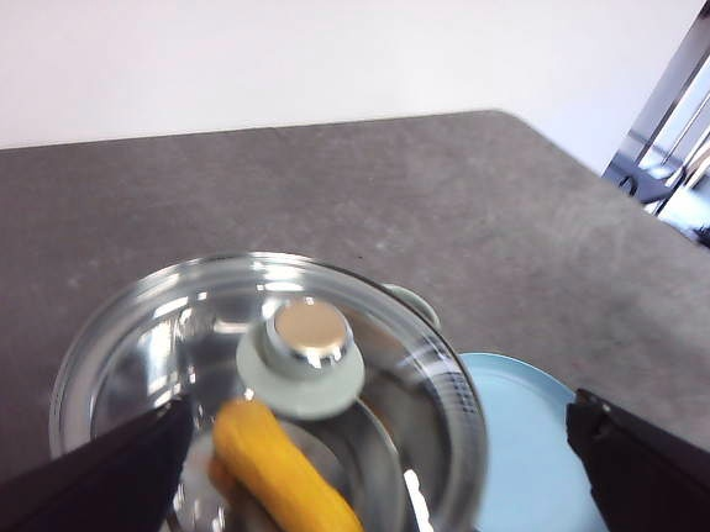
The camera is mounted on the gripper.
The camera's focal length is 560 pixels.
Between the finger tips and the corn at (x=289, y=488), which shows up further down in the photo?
The corn at (x=289, y=488).
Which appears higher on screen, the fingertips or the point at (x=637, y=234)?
The point at (x=637, y=234).
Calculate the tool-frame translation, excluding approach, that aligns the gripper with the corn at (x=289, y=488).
Left 56 mm, down 152 mm.
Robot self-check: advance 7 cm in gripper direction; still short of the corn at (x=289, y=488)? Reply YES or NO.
YES.
